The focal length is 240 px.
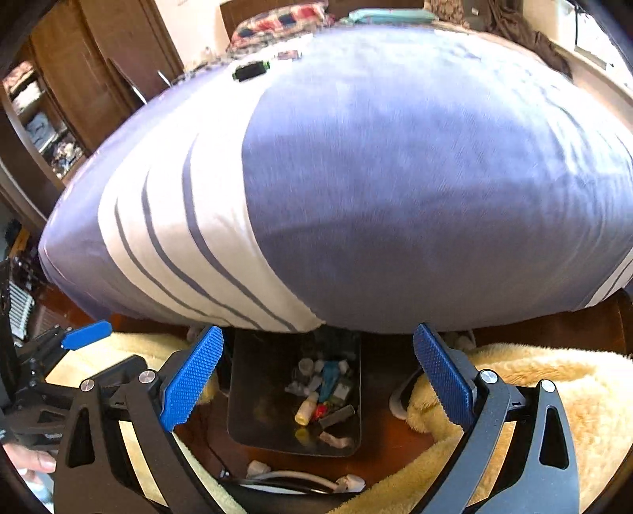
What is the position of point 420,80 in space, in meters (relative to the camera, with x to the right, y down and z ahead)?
(0.079, -0.137, 0.135)

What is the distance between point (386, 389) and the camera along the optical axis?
0.453m

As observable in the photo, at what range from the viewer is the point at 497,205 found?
0.365 feet

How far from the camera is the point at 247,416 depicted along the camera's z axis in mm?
329

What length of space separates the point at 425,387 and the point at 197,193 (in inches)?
13.99

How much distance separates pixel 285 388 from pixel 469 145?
526 mm

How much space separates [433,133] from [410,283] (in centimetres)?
10.3

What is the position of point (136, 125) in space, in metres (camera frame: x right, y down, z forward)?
(-0.454, -0.341, 0.419)

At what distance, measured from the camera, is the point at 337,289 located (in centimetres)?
19.2

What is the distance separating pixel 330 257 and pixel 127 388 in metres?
0.130

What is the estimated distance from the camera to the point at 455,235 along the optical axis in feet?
0.411

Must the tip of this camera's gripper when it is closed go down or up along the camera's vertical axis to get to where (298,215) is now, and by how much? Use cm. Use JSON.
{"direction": "up", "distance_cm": 6.3}

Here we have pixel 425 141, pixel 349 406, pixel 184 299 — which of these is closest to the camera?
pixel 425 141

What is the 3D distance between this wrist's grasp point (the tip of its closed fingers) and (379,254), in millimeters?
56

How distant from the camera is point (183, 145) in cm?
16.2

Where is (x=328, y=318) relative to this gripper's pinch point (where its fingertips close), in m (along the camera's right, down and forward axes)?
(0.012, 0.027, 0.134)

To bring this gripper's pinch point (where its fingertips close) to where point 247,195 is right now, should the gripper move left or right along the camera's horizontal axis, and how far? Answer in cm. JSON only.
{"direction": "left", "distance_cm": 4.4}

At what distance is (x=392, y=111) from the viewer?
0.403ft

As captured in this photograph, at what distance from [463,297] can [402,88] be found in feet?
0.546

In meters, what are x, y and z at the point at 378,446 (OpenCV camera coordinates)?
(0.128, 0.383, 0.381)

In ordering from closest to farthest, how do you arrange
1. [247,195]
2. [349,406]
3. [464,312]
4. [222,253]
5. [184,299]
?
1. [247,195]
2. [222,253]
3. [464,312]
4. [184,299]
5. [349,406]

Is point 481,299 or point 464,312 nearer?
point 481,299

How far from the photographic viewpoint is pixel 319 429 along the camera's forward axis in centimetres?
40.3

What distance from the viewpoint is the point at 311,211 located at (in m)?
0.138

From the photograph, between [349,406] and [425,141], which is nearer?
[425,141]

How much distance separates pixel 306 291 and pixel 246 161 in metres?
0.113
